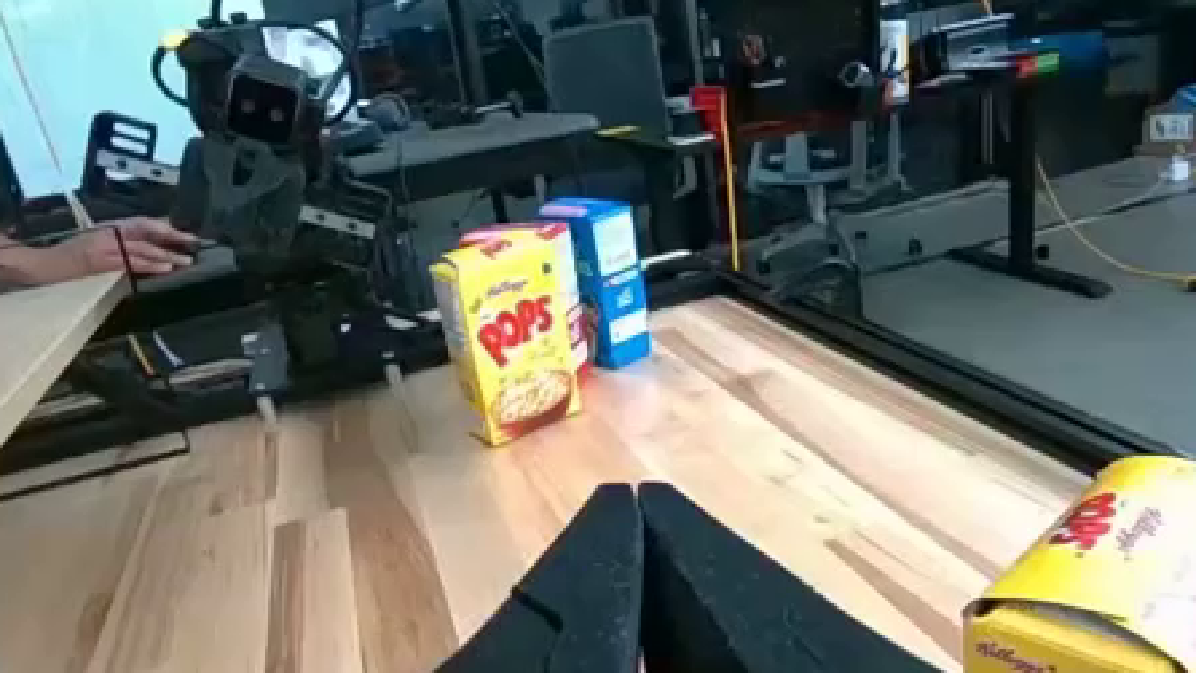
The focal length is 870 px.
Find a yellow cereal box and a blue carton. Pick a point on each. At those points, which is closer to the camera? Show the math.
Yellow cereal box: at (505, 325), depth ≈ 58.2 cm
Blue carton: at (612, 296), depth ≈ 67.3 cm
Depths: 58.2 < 67.3
Answer: yellow cereal box
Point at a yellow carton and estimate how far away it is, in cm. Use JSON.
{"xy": [1124, 609], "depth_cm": 16.7}
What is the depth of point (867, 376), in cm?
59.7
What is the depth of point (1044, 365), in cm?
263.9
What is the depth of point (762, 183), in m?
3.290
